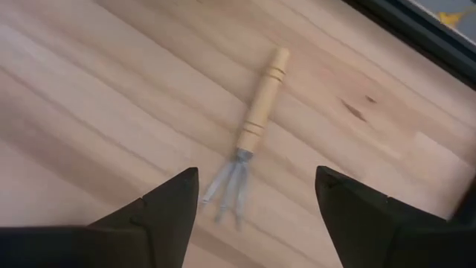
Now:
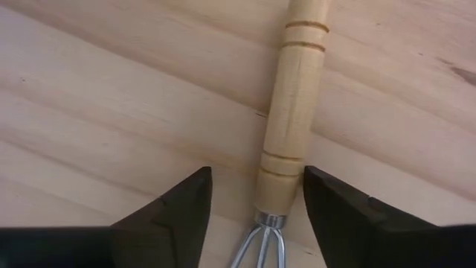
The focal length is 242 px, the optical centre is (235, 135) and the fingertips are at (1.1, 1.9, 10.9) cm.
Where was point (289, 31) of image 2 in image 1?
[267, 69]
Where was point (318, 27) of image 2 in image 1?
[280, 71]
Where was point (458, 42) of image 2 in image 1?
[348, 92]
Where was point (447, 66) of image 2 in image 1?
[341, 102]
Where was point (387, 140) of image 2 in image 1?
[307, 130]
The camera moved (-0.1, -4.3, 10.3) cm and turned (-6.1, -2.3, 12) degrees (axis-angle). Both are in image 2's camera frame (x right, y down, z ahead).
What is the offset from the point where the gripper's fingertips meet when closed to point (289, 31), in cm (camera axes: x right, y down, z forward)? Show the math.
Same point in image 1: (267, 69)
Lens distortion: small
Without the rotation = (267, 69) rotated by (6.1, 2.3, -12) degrees = (260, 34)
Disparity in x = 260 - 289 = -29 px
Pixels from centre = 260 - 235 = 25 px
Depth = (focal length × move right - pixels from centre × move ahead) / disparity = (242 × (-0.1) - 25 × 10.3) / (-29) = (-24.2 - 257.5) / (-29) = -281.7 / (-29) = 9.7 cm
Right of the camera = (x - centre x) × depth / focal length = (289 - 235) × 9.7 / 242 = 2.2 cm
Down from the camera = (y - centre y) × depth / focal length = (31 - 135) × 9.7 / 242 = -4.2 cm
Offset = (right, down, depth) - fingertips = (2.2, -4.2, 9.7) - (1.1, 1.9, 10.9) = (1.1, -6.1, -1.2) cm
Between the fingers? no
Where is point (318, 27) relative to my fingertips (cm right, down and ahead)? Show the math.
Same point in image 1: (280, 71)
Lens distortion: small
Without the rotation = (280, 71) rotated by (6.1, 2.3, -12) degrees = (274, 33)
Disparity in x = 274 - 318 = -44 px
Pixels from centre = 274 - 235 = 39 px
Depth = (focal length × move right - pixels from centre × move ahead) / disparity = (242 × (-0.1) - 39 × 10.3) / (-44) = (-24.2 - 401.7) / (-44) = -425.9 / (-44) = 9.7 cm
Right of the camera = (x - centre x) × depth / focal length = (318 - 235) × 9.7 / 242 = 3.3 cm
Down from the camera = (y - centre y) × depth / focal length = (27 - 135) × 9.7 / 242 = -4.3 cm
Offset = (right, down, depth) - fingertips = (3.3, -4.3, 9.7) - (1.1, 1.9, 10.9) = (2.2, -6.2, -1.2) cm
Between the fingers? no
